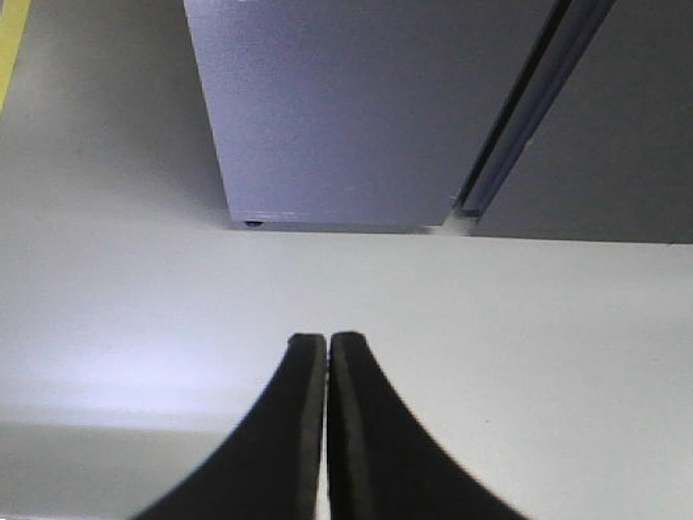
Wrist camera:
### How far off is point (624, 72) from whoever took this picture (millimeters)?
About 743 mm from the camera.

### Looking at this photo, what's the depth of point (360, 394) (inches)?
The camera is 3.7 in from point (360, 394).

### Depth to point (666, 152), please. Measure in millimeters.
It's roughly 898 mm from the lens.

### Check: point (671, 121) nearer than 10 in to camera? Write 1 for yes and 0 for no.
0

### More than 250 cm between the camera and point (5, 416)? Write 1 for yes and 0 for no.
0

